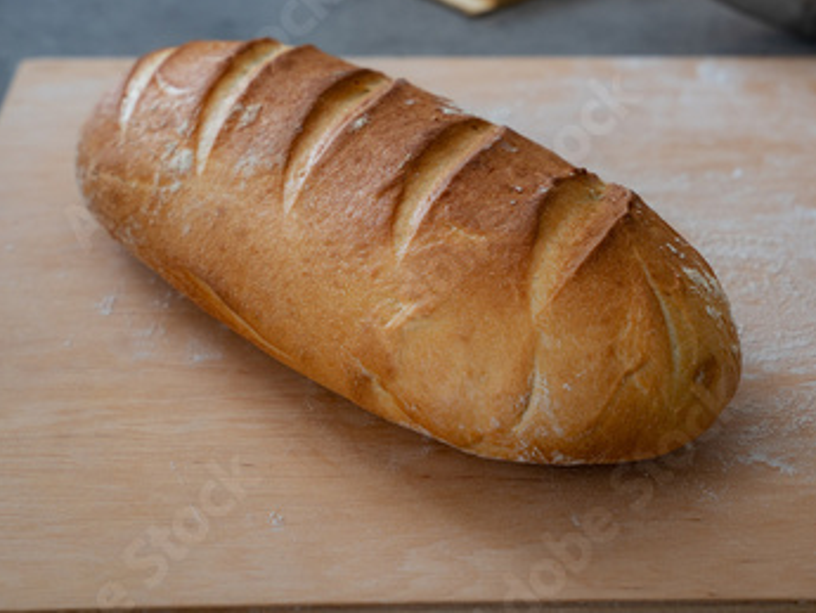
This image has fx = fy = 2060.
[INFO] width (the golden crust at (410, 254)): 106 millimeters
